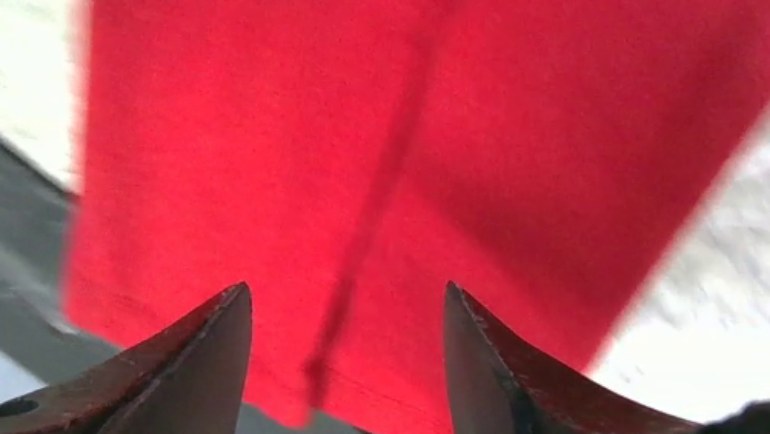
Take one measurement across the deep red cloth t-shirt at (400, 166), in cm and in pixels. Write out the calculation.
Physical span ≈ 23.3 cm
Edges: (83, 166), (721, 166)
Span in the image = 721 - 83 = 638 px
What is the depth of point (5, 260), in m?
0.287
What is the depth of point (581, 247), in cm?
20.5
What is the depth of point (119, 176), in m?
0.244
